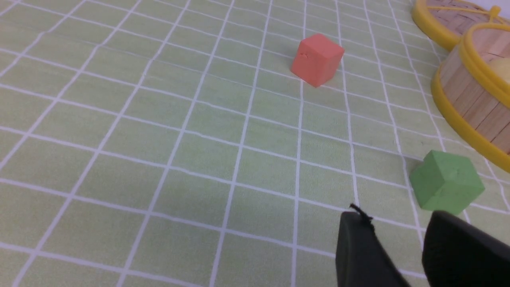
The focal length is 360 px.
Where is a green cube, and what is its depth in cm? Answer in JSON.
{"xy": [446, 184], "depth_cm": 26.6}
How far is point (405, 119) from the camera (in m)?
0.370
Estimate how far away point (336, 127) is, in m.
0.333
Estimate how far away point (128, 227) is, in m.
0.217
